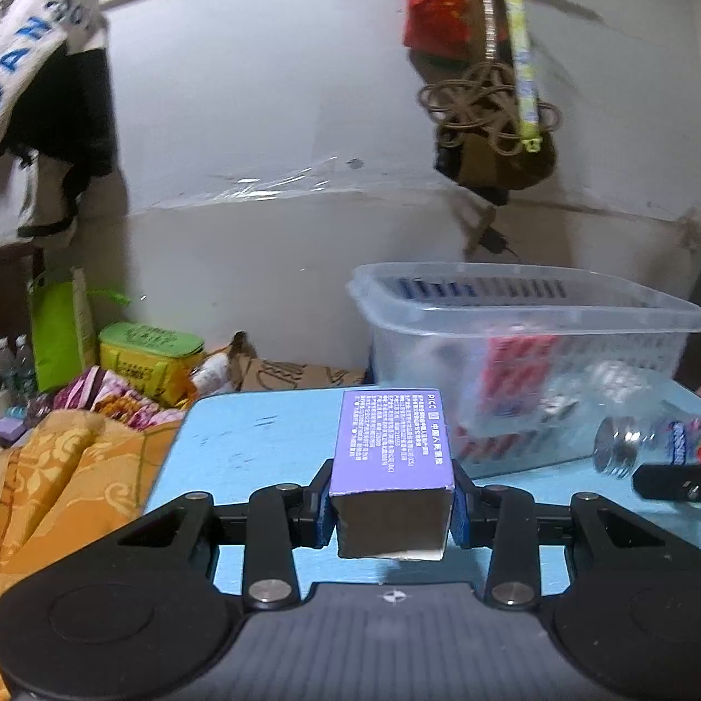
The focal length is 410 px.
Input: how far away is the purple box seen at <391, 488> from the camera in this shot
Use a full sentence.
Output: The camera sees the purple box seen at <391, 488> at a depth of 11.5 centimeters.
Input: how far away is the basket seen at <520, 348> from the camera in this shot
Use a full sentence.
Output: The camera sees the basket seen at <520, 348> at a depth of 23.7 centimeters.
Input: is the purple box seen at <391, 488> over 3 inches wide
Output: no
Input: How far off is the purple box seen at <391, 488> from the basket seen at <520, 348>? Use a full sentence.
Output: The straight-line distance between the basket seen at <520, 348> and the purple box seen at <391, 488> is 15.3 centimeters.
